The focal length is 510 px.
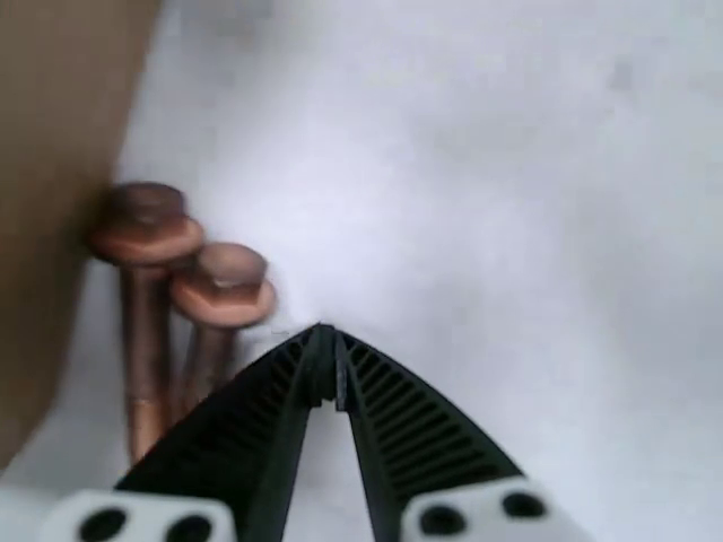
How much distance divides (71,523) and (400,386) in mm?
64

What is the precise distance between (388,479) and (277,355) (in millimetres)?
45

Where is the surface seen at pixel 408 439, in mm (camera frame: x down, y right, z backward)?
(32, 9, -96)

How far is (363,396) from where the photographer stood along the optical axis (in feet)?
0.352

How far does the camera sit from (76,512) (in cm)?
7.3

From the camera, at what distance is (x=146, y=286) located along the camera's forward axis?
0.123 metres

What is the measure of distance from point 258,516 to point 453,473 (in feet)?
0.108

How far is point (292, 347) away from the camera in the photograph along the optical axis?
12.4 centimetres

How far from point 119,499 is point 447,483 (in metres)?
0.051

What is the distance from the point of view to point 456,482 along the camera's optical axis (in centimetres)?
8.6

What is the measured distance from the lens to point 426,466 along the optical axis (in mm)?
89

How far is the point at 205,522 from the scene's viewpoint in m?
0.073

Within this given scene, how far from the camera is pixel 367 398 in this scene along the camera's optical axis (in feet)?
0.351

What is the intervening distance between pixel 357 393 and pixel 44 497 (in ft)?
0.366

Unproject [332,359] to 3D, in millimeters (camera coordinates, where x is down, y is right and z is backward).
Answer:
(22, -7, -125)

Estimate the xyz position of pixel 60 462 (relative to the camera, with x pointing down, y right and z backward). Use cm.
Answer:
(5.6, -8.8, -15.0)

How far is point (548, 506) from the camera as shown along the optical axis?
0.251ft
